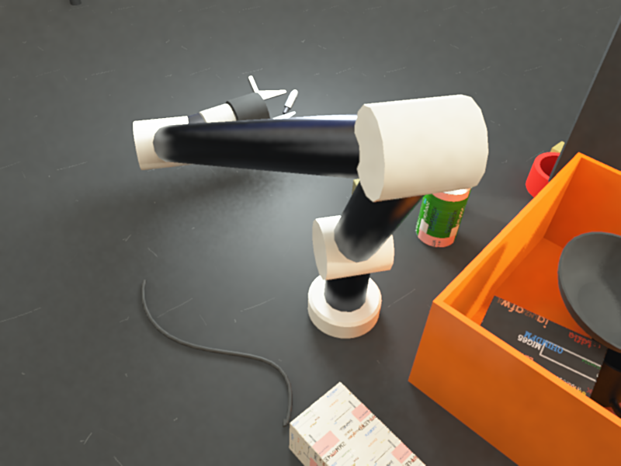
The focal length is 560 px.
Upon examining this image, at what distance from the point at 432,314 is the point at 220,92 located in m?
0.775

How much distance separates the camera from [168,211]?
944mm

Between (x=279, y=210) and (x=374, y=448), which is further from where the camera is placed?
(x=279, y=210)

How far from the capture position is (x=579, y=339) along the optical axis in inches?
25.06

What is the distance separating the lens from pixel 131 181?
3.265ft

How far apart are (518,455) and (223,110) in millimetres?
665

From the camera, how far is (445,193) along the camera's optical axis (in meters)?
0.824

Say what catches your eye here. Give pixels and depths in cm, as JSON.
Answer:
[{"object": "can", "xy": [441, 217], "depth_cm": 85.7}]

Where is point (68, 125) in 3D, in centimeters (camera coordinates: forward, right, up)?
(110.5, -47.7, 21.2)

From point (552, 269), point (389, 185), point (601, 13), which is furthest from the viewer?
point (601, 13)

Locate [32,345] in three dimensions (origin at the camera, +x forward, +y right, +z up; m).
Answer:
(0.754, -0.374, -0.151)

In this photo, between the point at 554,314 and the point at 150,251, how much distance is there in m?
0.617

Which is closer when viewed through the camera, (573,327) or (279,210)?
(573,327)

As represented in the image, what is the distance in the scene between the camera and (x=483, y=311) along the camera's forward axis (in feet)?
2.681

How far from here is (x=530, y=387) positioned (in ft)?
1.896

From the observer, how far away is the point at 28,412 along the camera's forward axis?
27.07 inches

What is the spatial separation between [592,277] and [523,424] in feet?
0.690

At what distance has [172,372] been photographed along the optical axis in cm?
73.3
